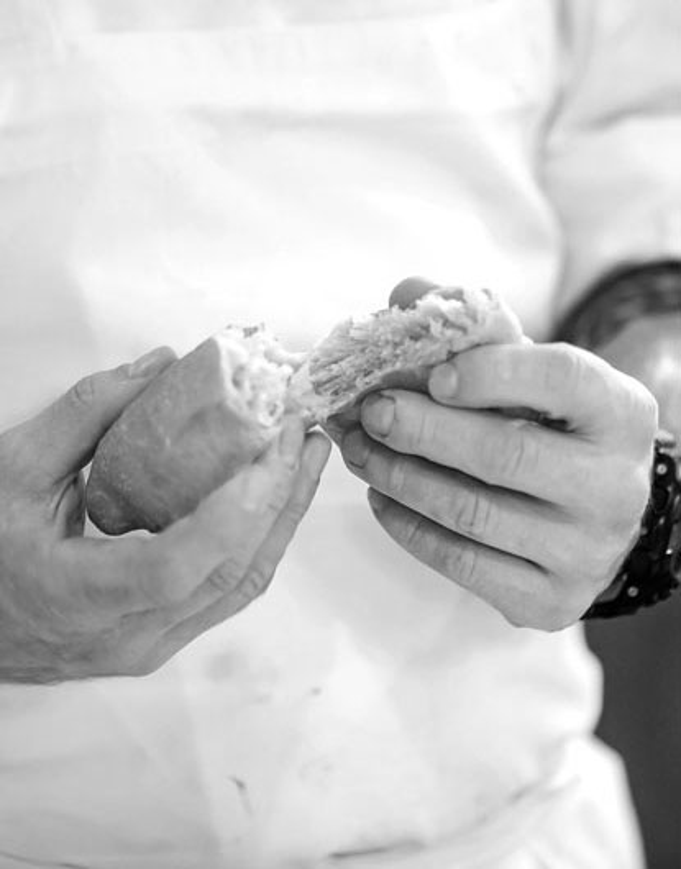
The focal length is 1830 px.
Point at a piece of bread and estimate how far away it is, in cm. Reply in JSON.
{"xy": [260, 394], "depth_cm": 51.3}
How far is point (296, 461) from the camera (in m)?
0.51
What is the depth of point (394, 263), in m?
0.63
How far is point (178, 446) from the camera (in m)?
0.51
